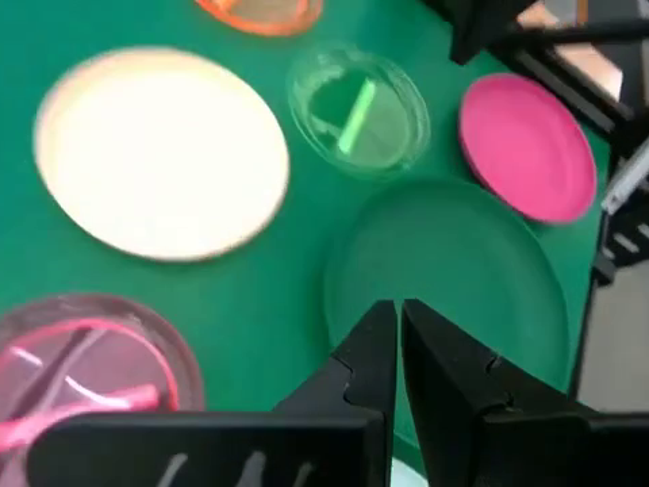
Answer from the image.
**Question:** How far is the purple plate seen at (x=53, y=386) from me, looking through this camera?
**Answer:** about 0.297 metres

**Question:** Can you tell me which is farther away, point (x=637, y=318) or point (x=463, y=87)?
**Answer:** point (x=637, y=318)

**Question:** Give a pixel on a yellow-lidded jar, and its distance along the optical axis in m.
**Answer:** not in this picture

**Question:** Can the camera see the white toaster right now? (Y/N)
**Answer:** N

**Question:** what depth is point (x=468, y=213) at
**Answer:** about 0.447 metres

